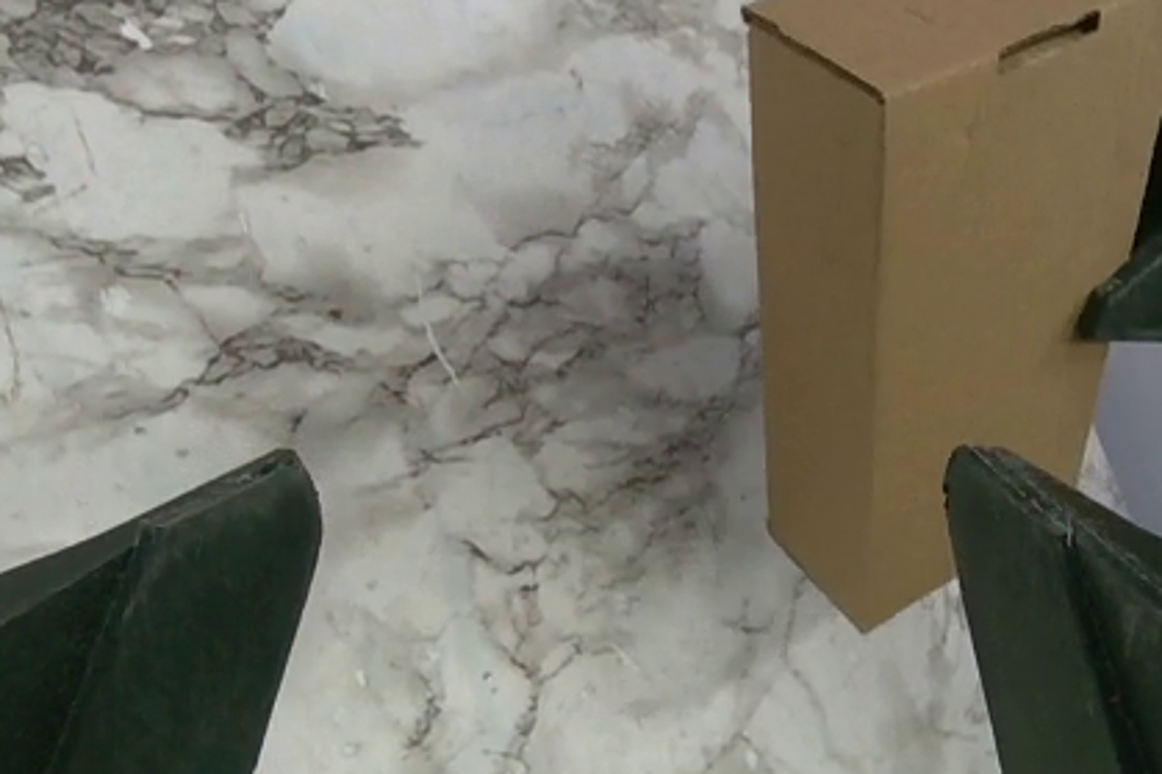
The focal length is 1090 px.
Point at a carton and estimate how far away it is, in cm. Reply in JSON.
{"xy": [960, 90], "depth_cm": 22.4}
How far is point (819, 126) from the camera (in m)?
0.236
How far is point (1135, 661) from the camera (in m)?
0.091
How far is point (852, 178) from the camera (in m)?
0.234
